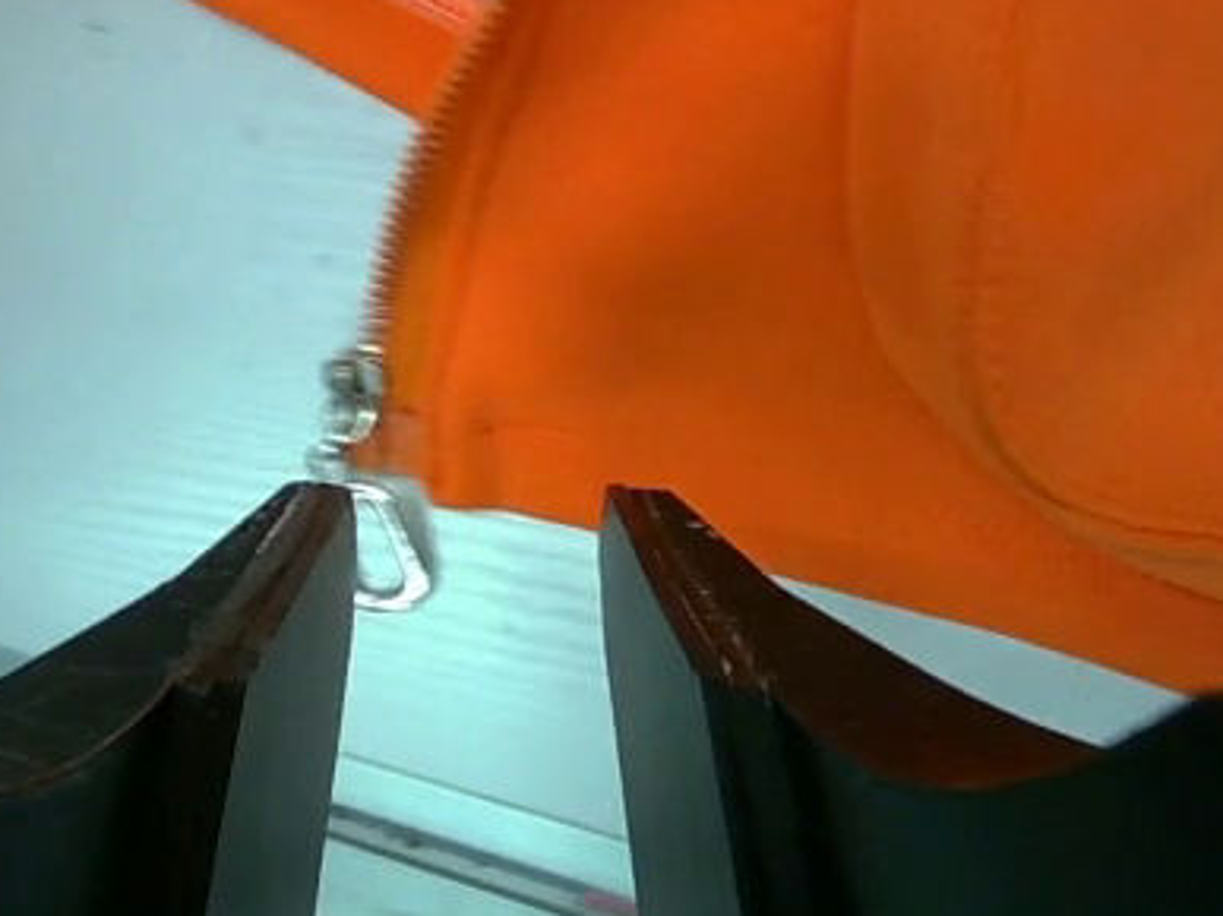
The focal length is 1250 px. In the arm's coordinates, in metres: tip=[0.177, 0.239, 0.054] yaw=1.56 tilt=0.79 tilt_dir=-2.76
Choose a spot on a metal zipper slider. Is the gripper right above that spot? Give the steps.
Metal zipper slider: pixel (390, 506)
Where the gripper would land: (592, 432)
Gap right in the image ≈ -0.036 m
Gap up in the image ≈ -0.015 m
Image right, in the arm's axes = (cos(yaw), sin(yaw)) = (cos(1.56), sin(1.56)) = (0.011, 1.000)
Image up, in the arm's axes = (-sin(yaw), cos(yaw)) = (-1.000, 0.011)
Move = gap right · image right + gap up · image up = -0.036 · (0.011, 1.000) + (-0.015) · (-1.000, 0.011) = (0.015, -0.036) m
Target = tip + move = (0.177, 0.239) + (0.015, -0.036) = (0.192, 0.203) m
Distance to move = √(0.015² + (-0.036)²) = 0.039 m
Lined up (within 0.02 m)? 0.039 ≥ 0.02, so no
